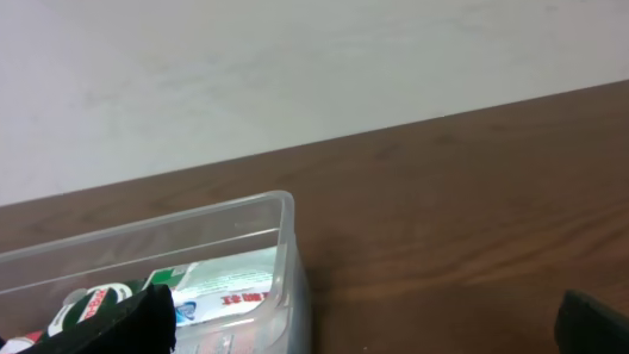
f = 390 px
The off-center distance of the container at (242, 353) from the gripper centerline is 0.077 meters left.
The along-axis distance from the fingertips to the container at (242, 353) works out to 0.102 meters.
